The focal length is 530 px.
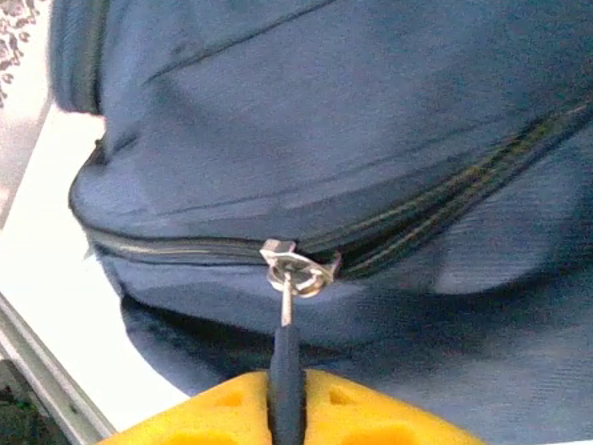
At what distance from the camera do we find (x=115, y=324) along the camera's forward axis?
43.3 centimetres

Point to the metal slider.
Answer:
[293, 268]

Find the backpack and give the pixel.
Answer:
(379, 52)

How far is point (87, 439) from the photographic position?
41.4 cm

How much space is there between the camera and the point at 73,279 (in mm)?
498

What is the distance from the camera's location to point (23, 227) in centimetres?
60.9

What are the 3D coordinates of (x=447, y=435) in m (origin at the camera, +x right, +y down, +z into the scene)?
(0.020, 0.028, 0.071)

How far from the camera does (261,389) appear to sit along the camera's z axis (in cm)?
8.4

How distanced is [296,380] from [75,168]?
542 mm

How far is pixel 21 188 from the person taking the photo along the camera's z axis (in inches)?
25.36

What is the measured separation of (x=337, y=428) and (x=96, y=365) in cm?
41.2

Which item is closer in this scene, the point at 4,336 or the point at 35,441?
the point at 35,441

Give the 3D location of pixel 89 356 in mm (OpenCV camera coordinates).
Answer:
(-178, 115, 445)

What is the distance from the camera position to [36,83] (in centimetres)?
69.3

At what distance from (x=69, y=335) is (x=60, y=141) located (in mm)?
245

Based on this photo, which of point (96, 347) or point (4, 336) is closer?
point (96, 347)

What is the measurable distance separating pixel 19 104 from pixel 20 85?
25mm

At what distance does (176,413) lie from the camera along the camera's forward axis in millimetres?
76
